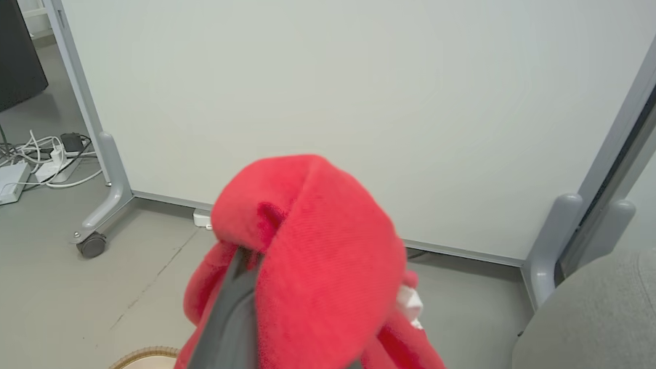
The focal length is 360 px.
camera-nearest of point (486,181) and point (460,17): point (460,17)
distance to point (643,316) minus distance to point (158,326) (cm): -30.2
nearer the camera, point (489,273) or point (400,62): point (400,62)
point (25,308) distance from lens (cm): 63.7
